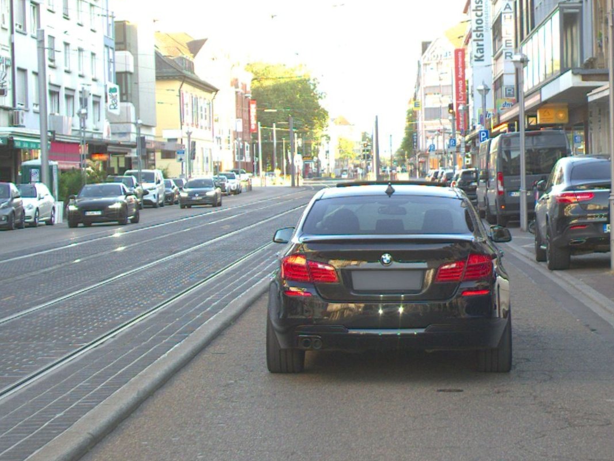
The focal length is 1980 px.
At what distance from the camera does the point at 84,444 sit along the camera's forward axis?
10.9 meters

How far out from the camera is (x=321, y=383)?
1461 cm

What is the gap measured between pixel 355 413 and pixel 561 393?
1829mm

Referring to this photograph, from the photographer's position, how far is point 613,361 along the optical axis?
16117 millimetres

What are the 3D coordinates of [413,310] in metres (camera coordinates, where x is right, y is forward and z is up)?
(0.75, 13.94, -0.56)

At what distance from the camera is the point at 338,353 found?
14502 millimetres

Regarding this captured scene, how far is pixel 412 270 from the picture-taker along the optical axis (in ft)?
46.0

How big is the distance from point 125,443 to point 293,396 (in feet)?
8.67

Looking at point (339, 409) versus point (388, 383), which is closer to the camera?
point (339, 409)

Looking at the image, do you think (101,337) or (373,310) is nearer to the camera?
(373,310)

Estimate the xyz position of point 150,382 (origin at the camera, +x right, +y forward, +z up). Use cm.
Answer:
(-110, 1397, -106)

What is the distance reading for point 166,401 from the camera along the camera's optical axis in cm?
1348

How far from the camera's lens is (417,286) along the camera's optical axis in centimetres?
1391

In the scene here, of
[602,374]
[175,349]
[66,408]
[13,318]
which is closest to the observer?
[66,408]

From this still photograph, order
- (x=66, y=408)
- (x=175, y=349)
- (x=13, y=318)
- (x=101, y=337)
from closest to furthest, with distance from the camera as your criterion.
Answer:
(x=66, y=408), (x=175, y=349), (x=101, y=337), (x=13, y=318)

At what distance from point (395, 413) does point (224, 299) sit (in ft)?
33.6

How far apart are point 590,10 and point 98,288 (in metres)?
42.9

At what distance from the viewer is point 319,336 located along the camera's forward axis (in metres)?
14.0

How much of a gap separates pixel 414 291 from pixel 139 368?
2.35 meters

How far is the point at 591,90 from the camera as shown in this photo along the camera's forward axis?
5928 centimetres

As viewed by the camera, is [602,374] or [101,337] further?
[101,337]

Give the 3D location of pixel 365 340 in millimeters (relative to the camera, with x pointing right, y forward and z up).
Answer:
(407, 13877, -764)

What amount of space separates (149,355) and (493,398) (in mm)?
3518
